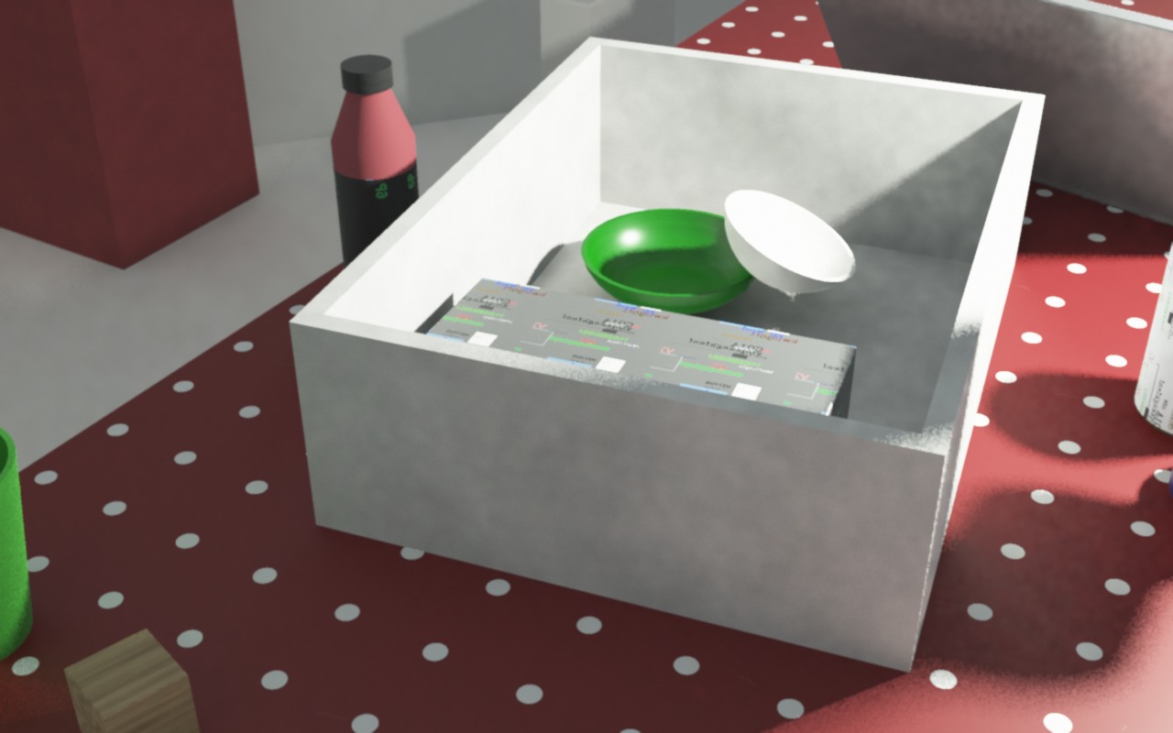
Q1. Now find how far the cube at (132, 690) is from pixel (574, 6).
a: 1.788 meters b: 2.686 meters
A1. a

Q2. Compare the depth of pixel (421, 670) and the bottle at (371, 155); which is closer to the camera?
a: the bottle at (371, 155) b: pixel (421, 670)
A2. b

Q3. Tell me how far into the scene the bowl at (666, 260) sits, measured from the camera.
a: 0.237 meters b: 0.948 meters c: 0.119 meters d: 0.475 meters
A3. b

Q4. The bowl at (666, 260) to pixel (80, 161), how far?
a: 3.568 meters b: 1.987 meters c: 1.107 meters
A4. b

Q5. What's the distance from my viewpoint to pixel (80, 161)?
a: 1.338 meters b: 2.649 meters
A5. b

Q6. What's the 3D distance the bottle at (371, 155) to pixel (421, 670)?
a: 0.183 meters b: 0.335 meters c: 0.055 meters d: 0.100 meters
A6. b

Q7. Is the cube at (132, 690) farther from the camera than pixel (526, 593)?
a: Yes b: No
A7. b

